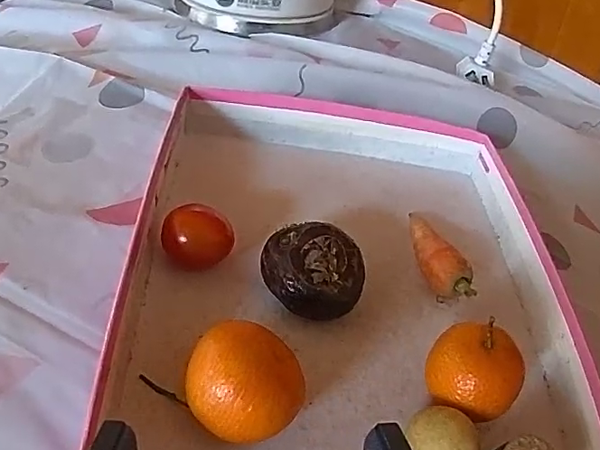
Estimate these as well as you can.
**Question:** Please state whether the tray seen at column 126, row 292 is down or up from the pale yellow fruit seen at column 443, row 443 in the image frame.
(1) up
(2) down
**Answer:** (1)

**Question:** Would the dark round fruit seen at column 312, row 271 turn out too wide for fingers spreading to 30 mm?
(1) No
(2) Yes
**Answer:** (2)

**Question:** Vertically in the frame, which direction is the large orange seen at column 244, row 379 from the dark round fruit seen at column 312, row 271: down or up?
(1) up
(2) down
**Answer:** (2)

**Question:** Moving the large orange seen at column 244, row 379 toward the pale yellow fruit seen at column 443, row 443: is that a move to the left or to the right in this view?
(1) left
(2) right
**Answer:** (2)

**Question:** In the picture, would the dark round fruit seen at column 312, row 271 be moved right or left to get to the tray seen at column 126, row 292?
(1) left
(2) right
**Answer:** (1)

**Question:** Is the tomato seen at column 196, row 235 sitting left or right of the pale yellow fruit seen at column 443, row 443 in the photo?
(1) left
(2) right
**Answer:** (1)

